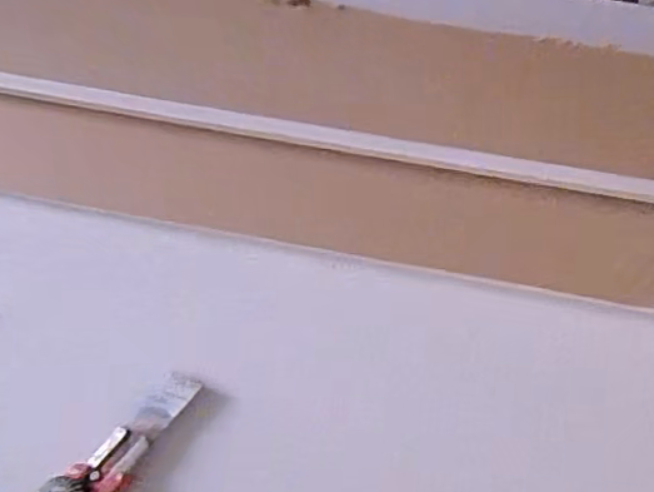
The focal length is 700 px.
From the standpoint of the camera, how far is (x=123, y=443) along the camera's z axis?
338 millimetres

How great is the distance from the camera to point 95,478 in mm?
335

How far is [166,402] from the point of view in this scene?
13.47 inches

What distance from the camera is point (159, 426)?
13.29 inches
